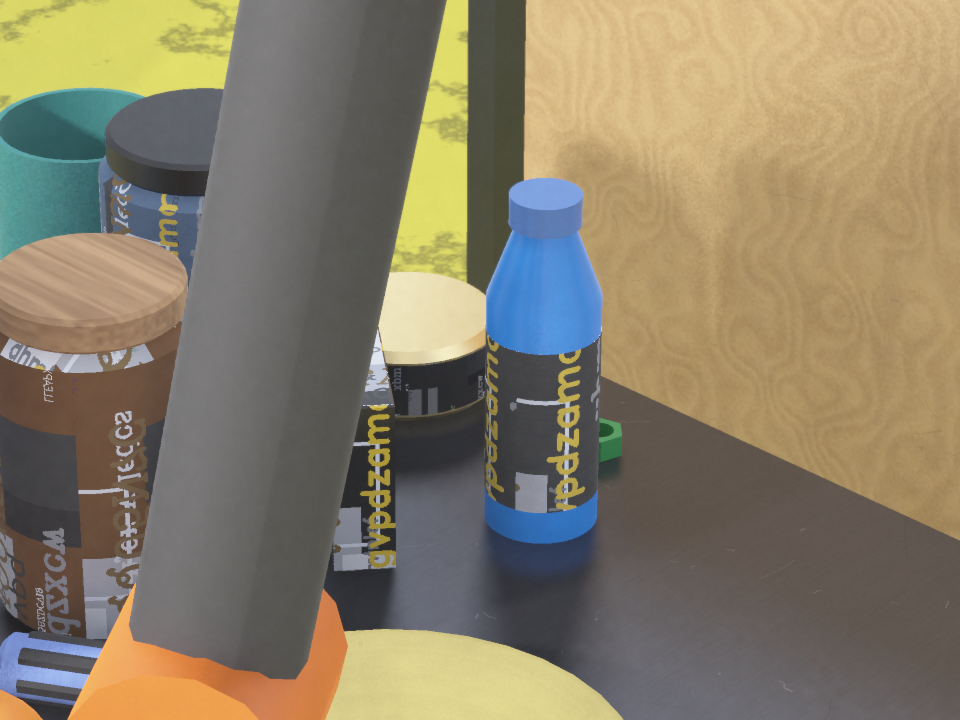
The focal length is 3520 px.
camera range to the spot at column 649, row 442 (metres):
1.55
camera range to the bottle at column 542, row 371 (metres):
1.44
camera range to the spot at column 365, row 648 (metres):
1.37
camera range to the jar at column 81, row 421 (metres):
1.35
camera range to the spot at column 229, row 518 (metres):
1.01
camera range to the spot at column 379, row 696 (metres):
1.36
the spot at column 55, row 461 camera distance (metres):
1.36
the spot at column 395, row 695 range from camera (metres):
1.36
